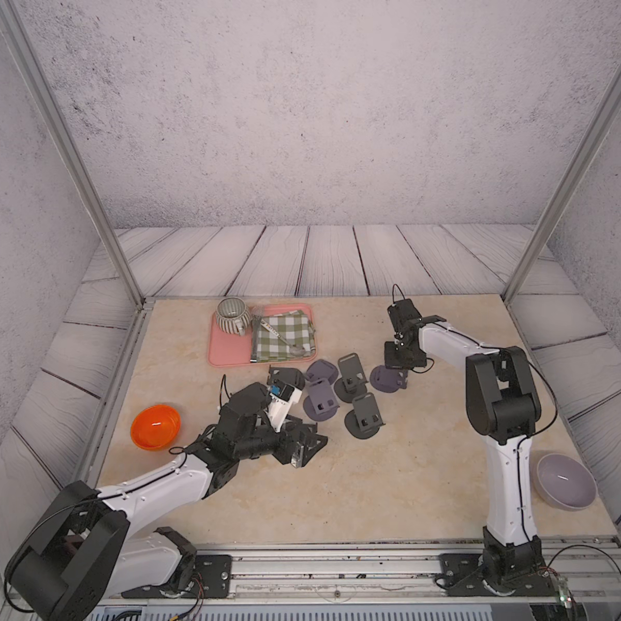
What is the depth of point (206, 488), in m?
0.606
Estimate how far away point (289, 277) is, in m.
1.219
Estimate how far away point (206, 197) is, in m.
1.017
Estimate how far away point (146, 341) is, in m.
1.142
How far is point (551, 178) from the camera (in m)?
0.979
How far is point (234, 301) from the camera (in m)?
1.150
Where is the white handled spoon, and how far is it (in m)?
(299, 350), 1.078 m
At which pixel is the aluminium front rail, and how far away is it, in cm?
(620, 581), 74.2 cm
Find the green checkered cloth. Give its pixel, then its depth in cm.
(295, 327), 114.4 cm
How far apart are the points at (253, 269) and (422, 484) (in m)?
0.745
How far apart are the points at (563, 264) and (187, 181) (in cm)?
99.0
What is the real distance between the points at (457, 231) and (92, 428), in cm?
111.3
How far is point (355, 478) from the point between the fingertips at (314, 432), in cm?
16.2
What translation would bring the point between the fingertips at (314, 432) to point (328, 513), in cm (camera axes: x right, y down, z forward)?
3.1, 17.4, 1.0
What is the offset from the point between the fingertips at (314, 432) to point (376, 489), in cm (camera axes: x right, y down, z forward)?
13.9, 13.7, 4.0
